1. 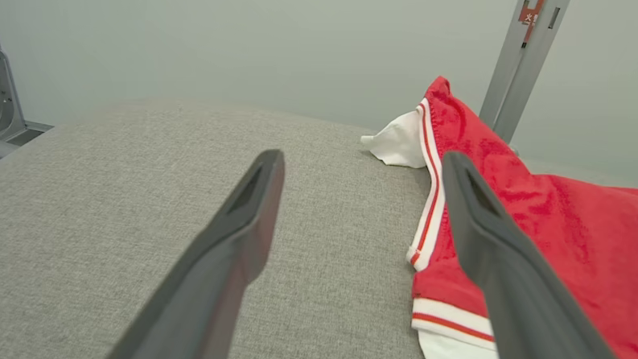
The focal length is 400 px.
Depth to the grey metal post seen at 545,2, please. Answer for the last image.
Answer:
22.8 in
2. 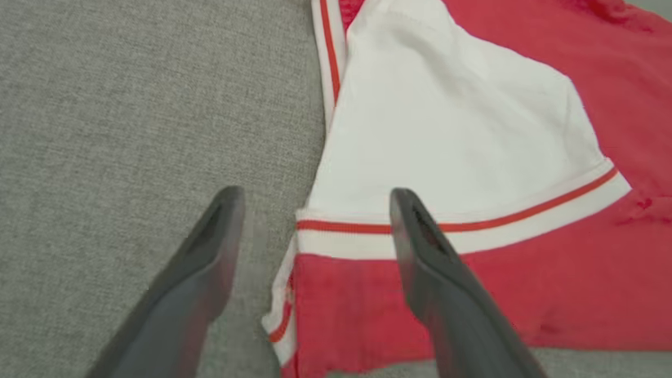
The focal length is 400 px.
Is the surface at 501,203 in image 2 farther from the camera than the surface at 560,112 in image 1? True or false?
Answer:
False
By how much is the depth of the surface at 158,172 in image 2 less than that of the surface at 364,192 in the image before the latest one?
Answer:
7.6 in
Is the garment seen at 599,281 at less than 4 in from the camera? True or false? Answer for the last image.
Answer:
False
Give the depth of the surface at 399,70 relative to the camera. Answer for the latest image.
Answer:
7.0 in
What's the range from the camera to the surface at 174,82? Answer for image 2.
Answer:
5.9 in
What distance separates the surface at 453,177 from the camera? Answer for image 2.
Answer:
6.9 in
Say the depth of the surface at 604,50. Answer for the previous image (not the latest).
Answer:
23.4 in
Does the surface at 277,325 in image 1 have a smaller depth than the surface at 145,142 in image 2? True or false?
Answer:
False
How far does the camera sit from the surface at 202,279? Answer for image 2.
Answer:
3.0 in
